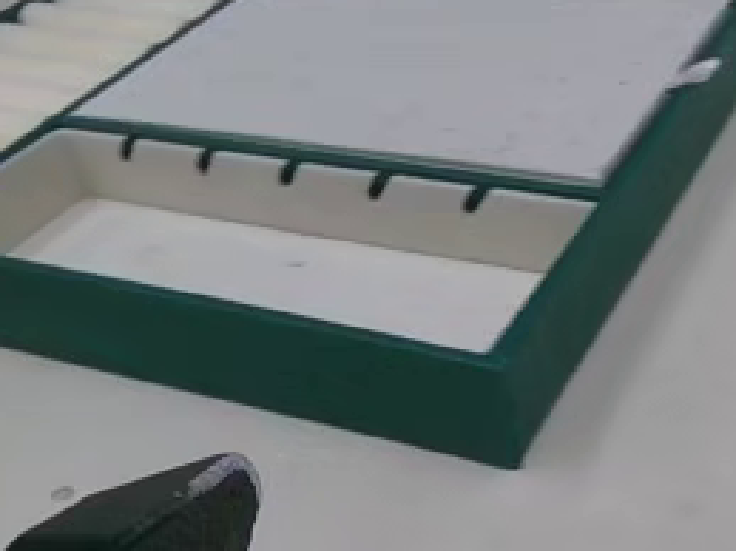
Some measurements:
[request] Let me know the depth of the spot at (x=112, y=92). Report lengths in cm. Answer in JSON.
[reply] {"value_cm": 29.8}
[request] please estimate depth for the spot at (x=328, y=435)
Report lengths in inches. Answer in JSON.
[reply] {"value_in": 8.0}
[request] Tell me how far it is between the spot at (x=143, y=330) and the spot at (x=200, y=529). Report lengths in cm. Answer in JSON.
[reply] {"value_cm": 13.7}
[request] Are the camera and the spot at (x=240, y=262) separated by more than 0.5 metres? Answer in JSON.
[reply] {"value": false}
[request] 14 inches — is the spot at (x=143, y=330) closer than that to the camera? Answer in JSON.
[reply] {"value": true}
